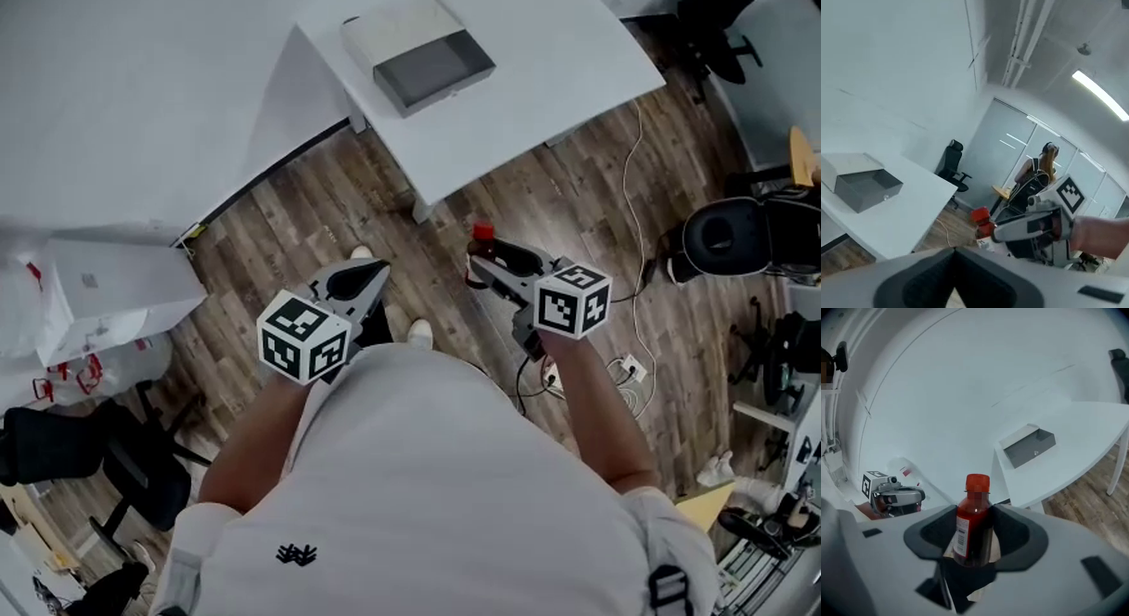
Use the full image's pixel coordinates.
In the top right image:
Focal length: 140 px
1. Work out how far the spot at <948, 151> is from the camera's viewpoint.
I'd say 2.400 metres.
2. Work out how far the box at <856, 182> is from the camera's viewpoint.
I'd say 0.372 metres.
3. Work out how far the spot at <859, 225> is from the camera's viewpoint.
I'd say 0.254 metres.
